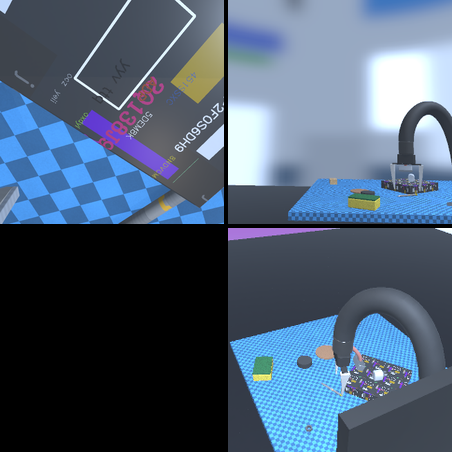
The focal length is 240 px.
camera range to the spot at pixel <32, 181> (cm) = 12.5
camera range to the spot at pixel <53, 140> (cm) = 11.4
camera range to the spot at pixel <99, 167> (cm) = 11.9
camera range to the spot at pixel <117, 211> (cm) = 12.9
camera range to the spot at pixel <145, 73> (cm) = 5.9
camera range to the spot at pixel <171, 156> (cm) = 6.8
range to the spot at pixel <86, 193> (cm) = 12.6
